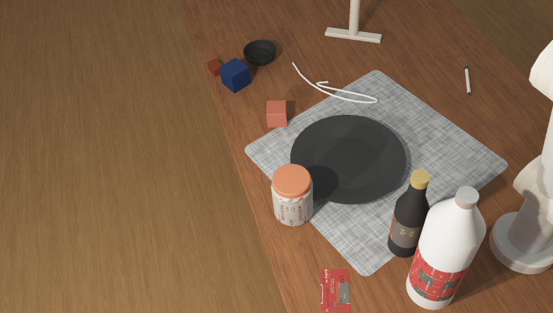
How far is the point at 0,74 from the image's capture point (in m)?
2.463

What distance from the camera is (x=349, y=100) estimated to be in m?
1.252

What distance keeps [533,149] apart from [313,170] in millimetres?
502

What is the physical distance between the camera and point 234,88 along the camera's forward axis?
129.0 centimetres

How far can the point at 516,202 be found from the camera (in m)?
1.034

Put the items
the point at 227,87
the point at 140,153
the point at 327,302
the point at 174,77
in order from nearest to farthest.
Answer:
the point at 327,302
the point at 227,87
the point at 140,153
the point at 174,77

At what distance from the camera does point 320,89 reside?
1.283 meters

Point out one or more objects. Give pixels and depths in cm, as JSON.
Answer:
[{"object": "block", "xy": [276, 113], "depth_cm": 117.9}, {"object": "jar", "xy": [292, 194], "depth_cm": 94.6}, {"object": "plate", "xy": [349, 158], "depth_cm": 113.2}, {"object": "card", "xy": [334, 290], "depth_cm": 94.0}]

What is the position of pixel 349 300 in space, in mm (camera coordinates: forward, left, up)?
(925, -137, -271)

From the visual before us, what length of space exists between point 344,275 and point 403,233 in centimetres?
14.5

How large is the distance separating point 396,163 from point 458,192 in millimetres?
408

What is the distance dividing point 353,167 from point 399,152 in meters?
0.110

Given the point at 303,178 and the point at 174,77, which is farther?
the point at 174,77

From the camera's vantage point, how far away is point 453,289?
2.772 feet

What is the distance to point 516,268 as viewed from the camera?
0.929 meters

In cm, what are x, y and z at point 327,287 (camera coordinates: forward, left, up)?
(94.5, -9.7, -25.2)

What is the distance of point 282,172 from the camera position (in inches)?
38.57

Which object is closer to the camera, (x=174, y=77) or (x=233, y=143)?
(x=233, y=143)
